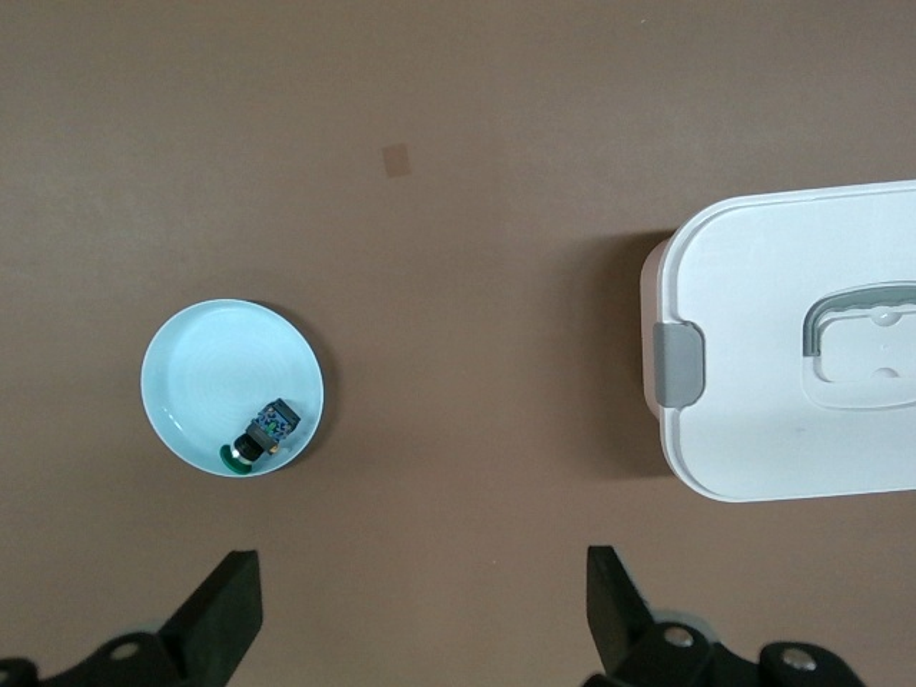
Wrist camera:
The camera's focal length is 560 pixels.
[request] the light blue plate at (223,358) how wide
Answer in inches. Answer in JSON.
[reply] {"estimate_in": 7.3}
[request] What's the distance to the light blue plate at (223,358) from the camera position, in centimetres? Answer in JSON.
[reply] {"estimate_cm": 56.9}
